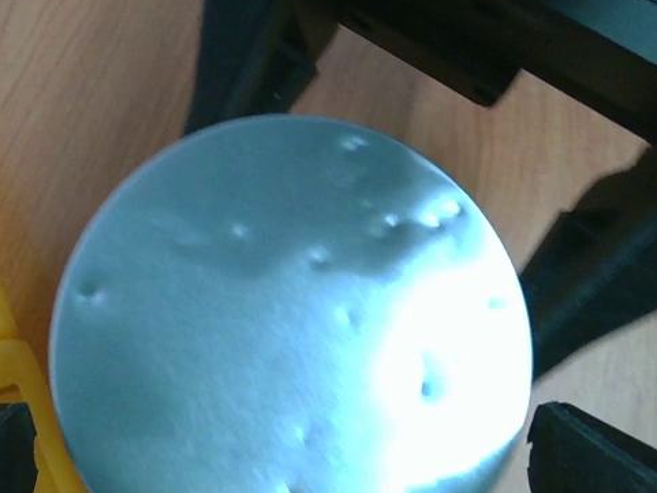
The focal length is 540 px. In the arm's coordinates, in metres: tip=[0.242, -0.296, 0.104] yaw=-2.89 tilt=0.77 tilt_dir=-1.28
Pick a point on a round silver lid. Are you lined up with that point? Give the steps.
Round silver lid: pixel (290, 372)
Going straight down, the gripper lands at: (281, 438)
Error right in the image: about 0.002 m
Error up in the image: about 0.011 m
Image right, in the arm's axes = (cos(yaw), sin(yaw)) = (cos(-2.89), sin(-2.89)) = (-0.969, -0.249)
Image up, in the arm's axes = (-sin(yaw), cos(yaw)) = (0.249, -0.969)
Move = error right * image right + error up * image up = 0.002 * (-0.969, -0.249) + 0.011 * (0.249, -0.969) = (0.001, -0.011) m
Goal = tip + move = (0.242, -0.296) + (0.001, -0.011) = (0.243, -0.307) m
Length of the move = sqrt(0.001^2 + (-0.011)^2) = 0.011 m
Lined up (within 0.02 m)? 0.011 < 0.02, so yes
